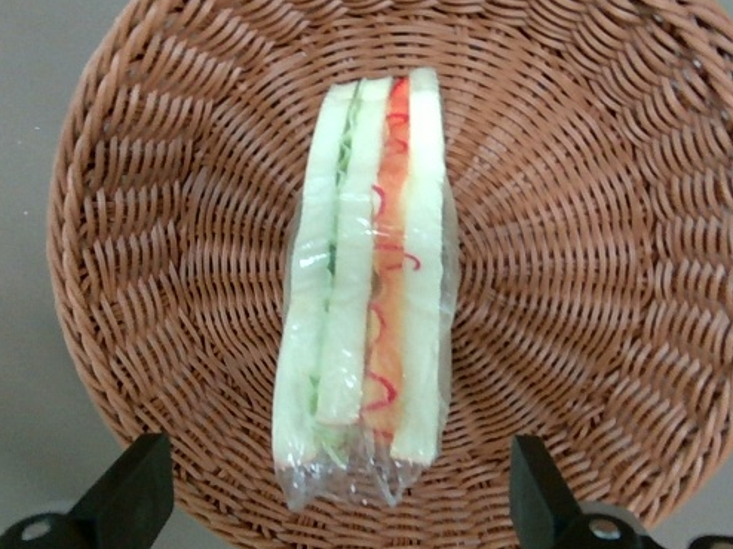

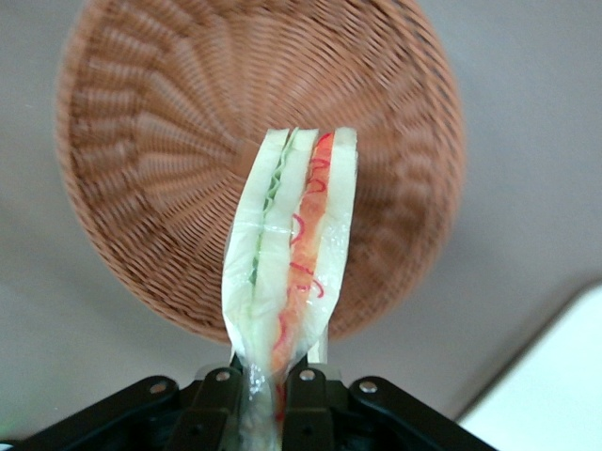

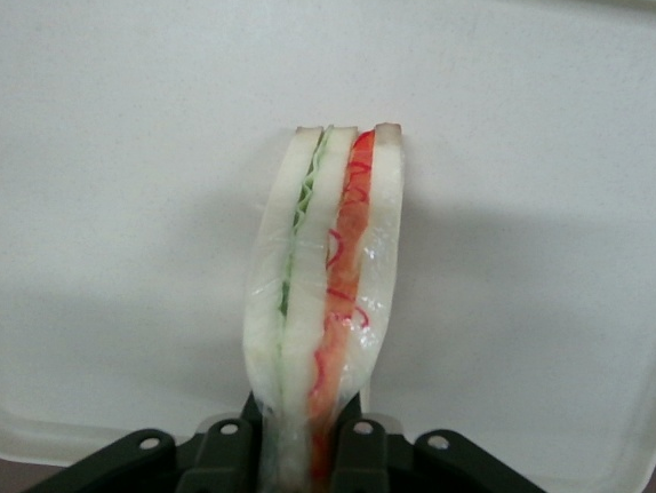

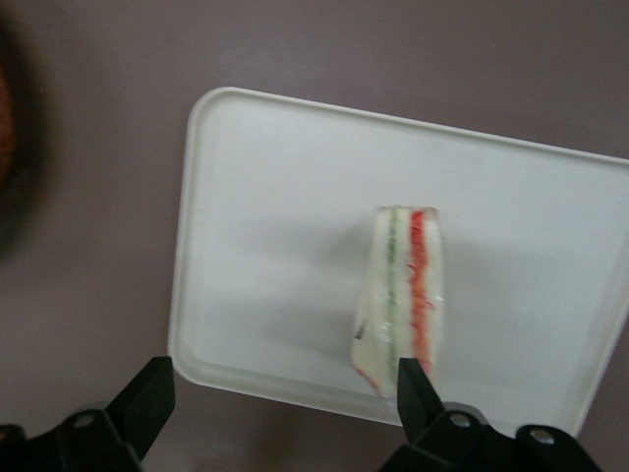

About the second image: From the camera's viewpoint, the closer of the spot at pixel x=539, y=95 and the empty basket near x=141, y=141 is the spot at pixel x=539, y=95.
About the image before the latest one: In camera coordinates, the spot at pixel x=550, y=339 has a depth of 22.6 cm.
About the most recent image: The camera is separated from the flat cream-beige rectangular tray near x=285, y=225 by 32.7 cm.
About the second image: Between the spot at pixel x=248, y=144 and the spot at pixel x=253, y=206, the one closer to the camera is the spot at pixel x=253, y=206.
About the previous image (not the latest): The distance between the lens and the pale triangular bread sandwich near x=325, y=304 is 12.8 cm.
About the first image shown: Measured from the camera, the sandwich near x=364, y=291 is 17.6 cm away.
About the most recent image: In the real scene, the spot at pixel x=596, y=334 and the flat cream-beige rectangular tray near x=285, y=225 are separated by 28.2 cm, point to point.
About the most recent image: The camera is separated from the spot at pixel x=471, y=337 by 33.5 cm.
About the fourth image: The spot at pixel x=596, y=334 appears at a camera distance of 32.5 cm.
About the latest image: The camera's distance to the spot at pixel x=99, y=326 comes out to 36.5 cm.
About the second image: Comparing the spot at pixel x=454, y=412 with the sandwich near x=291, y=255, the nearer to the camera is the sandwich near x=291, y=255.
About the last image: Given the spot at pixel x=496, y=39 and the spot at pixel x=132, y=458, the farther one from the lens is the spot at pixel x=496, y=39.
